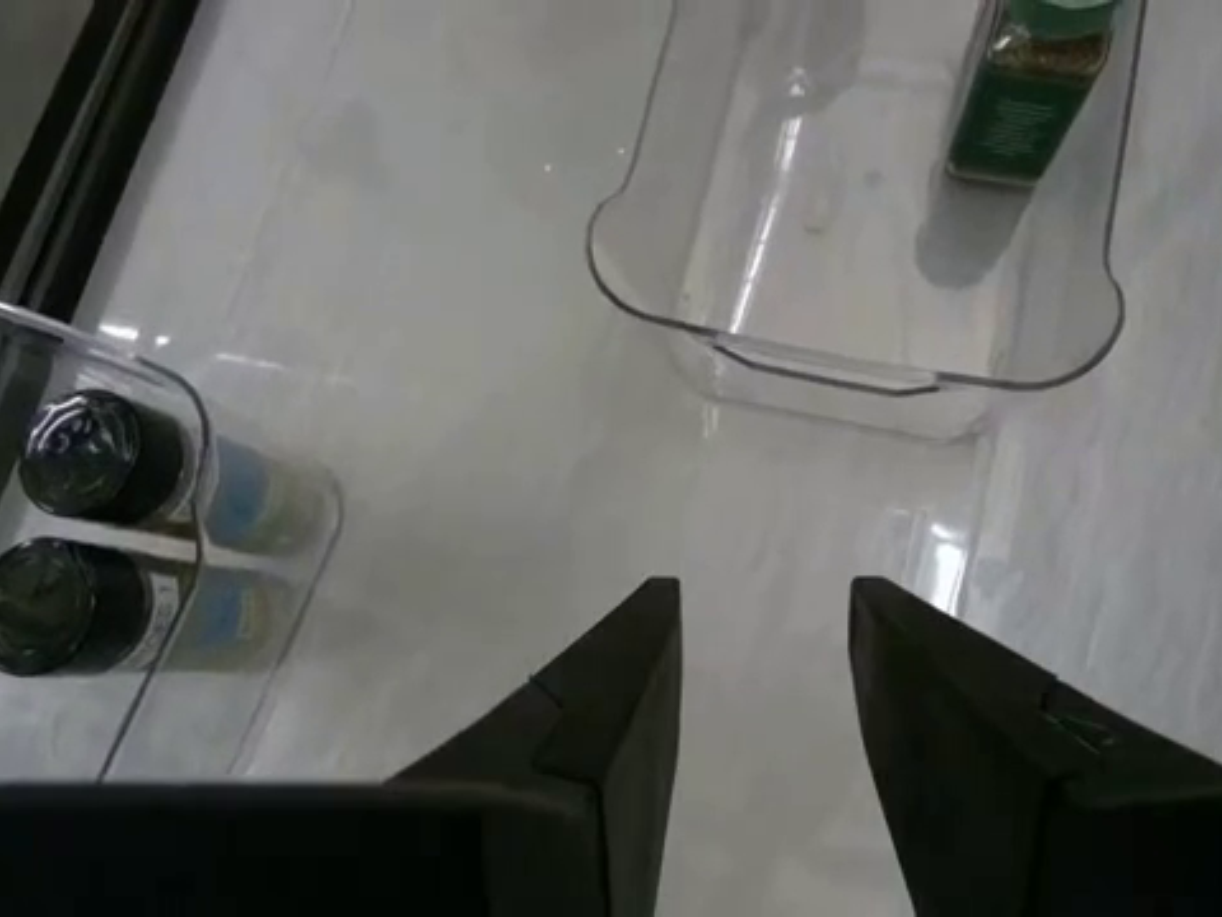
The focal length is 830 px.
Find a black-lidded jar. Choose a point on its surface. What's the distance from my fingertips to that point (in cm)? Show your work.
Where the fingertips would meet: at (768, 611), depth ≈ 11.0 cm
Black-lidded jar: at (77, 602), depth ≈ 25.9 cm
Ahead = object depth − fingertip depth = 25.9 − 11.0 = 14.9 cm
Right of the fingertips ≈ -20.5 cm
Down from the fingertips ≈ 2.4 cm
Distance = √(ahead² + right² + down²) = √(14.9² + (-20.5)² + 2.4²) = 25.5 cm
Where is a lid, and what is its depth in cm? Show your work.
Location: (100, 469)
Opposite edges: (25, 439), (178, 477)
Apparent size = √((178 − 25)² + (477 − 439)²) = 158 px
Actual size ≈ 5.0 cm
Depth = focal length × actual size ÷ apparent size = 830 × 5.0 ÷ 158 = 26.3 cm
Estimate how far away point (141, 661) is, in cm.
28.2
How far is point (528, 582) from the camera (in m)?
0.356
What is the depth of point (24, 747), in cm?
36.5
